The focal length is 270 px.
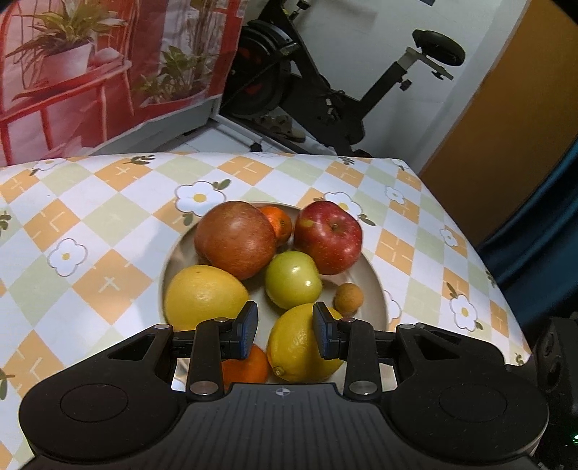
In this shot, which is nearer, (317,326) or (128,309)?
(317,326)

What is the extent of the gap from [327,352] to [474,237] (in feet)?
2.844

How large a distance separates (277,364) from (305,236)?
0.111 meters

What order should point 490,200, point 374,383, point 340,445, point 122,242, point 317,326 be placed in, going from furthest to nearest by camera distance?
point 490,200 > point 122,242 > point 317,326 > point 374,383 > point 340,445

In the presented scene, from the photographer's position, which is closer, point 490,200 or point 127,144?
point 490,200

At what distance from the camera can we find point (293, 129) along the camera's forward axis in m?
1.313

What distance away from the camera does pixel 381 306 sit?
0.771 ft

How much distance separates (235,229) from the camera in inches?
7.61

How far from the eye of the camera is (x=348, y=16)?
89.9 centimetres

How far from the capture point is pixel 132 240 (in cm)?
22.7

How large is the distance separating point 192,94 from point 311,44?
26.09 inches

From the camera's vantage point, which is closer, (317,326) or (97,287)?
(317,326)

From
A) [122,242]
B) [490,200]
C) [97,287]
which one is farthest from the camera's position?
[490,200]

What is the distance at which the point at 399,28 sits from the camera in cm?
83.4

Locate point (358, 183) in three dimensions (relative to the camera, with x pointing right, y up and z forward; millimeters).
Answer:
(114, 93, 395)

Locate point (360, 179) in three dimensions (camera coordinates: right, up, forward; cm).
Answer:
(12.2, 10.3, 40.7)

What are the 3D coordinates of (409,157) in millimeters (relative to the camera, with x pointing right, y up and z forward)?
(642, 446, 1221)

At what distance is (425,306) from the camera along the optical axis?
0.282m

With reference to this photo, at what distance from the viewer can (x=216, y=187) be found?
0.990ft

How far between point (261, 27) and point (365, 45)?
0.483m

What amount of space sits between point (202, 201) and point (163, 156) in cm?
10.6

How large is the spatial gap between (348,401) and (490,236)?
910 mm

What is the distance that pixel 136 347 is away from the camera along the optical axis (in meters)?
0.081
